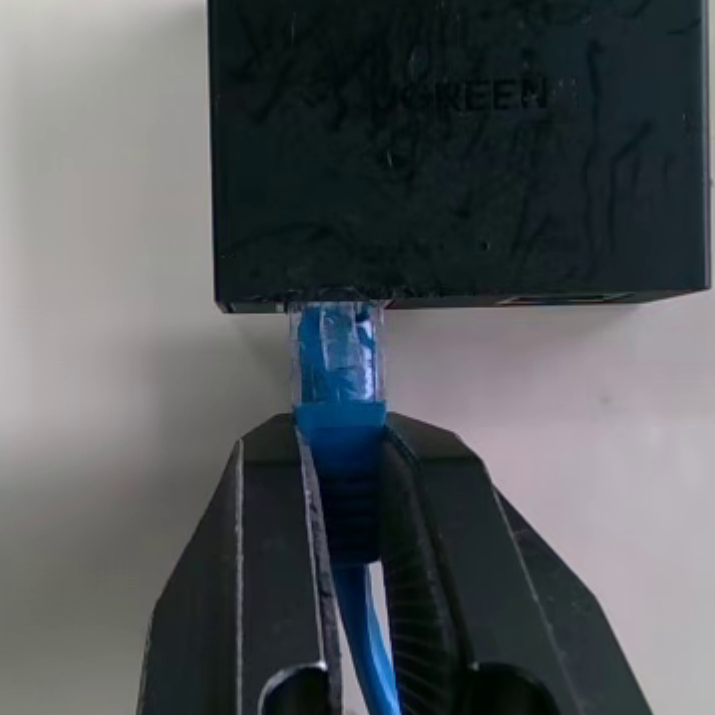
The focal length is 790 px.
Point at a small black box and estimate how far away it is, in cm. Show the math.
Position in the image: (460, 100)
Edge pixels: (212, 114), (705, 107)
Span in the image = √((705 - 212)² + (114 - 107)²) = 493 px
Real span ≈ 5.1 cm
Distance = focal length · real span / span in the image = 790 · 5.1 / 493 = 8.2 cm
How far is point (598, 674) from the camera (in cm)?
6.1
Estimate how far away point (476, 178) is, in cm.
8.3
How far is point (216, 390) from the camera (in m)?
0.10
